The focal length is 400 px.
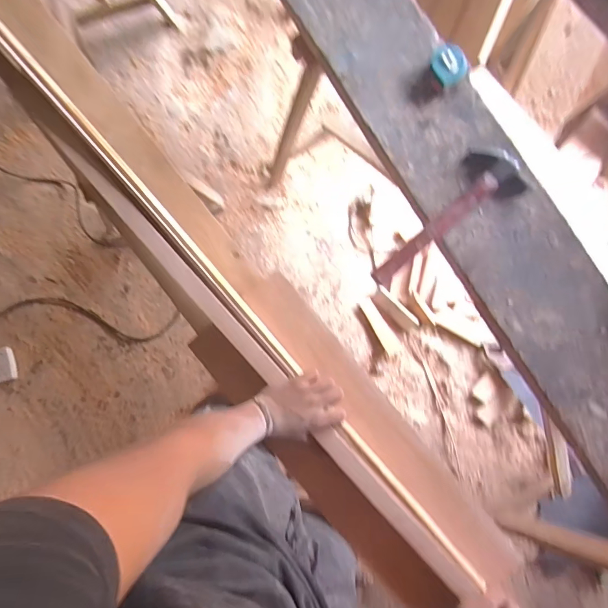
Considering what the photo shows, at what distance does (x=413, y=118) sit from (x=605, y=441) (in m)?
0.669

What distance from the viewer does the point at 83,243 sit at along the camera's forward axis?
141.5cm

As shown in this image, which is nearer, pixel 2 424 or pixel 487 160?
pixel 487 160

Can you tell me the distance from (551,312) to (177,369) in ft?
3.648

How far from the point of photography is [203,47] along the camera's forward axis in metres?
1.456

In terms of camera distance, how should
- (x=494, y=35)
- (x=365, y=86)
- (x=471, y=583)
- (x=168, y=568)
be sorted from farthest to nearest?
(x=494, y=35) > (x=365, y=86) > (x=471, y=583) > (x=168, y=568)

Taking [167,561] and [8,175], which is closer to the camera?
[167,561]

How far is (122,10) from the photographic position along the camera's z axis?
4.577 feet

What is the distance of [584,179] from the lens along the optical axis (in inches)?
55.80

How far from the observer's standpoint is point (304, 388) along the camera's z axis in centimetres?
60.7

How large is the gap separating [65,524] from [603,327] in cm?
83.3

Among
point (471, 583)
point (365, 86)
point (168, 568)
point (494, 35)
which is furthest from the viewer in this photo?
point (494, 35)

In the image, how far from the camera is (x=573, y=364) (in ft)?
2.333

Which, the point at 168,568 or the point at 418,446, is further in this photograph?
the point at 418,446

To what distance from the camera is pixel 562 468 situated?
1.074 m

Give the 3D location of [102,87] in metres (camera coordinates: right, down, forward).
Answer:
(-0.364, -0.389, 0.721)

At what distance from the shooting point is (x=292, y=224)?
4.641ft

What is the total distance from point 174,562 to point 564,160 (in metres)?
1.634

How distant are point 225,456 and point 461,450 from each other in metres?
1.128

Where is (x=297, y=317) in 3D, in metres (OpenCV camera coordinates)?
(-0.011, 0.023, 0.671)

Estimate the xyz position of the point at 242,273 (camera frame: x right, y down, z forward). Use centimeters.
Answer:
(-10.7, -5.3, 69.5)

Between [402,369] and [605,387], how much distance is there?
71.0cm

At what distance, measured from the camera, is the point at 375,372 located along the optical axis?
1.377 m
